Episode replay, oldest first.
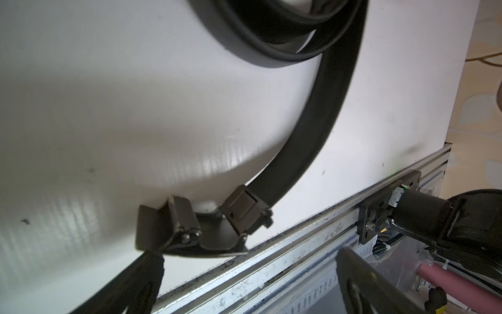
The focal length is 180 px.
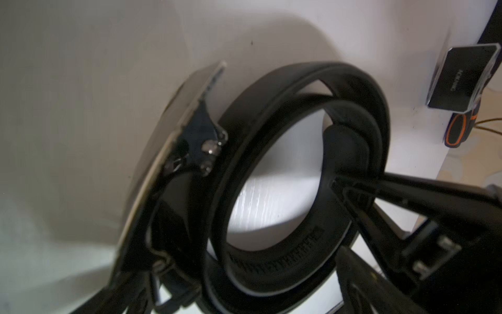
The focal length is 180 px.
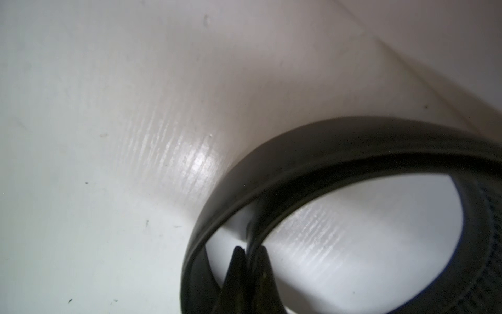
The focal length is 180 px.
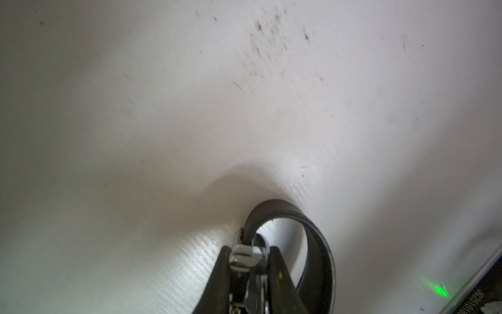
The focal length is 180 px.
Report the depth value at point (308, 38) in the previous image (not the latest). 2.5 inches
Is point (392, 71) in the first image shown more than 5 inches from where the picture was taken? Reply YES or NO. YES
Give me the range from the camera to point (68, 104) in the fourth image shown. 3.1 inches
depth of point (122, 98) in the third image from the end 2.7 inches
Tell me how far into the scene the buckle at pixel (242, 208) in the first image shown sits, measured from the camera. 5.1 inches
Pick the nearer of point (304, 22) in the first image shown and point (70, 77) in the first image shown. point (70, 77) in the first image shown
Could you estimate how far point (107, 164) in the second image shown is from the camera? 2.8 inches
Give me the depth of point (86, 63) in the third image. 2.8 inches
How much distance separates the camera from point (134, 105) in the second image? 2.8 inches
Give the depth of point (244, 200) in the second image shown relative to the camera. 4.6 inches
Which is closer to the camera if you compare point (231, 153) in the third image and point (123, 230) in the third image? point (231, 153) in the third image
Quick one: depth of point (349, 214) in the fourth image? 5.0 inches
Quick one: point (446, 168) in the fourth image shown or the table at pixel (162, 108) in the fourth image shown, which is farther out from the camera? point (446, 168) in the fourth image shown
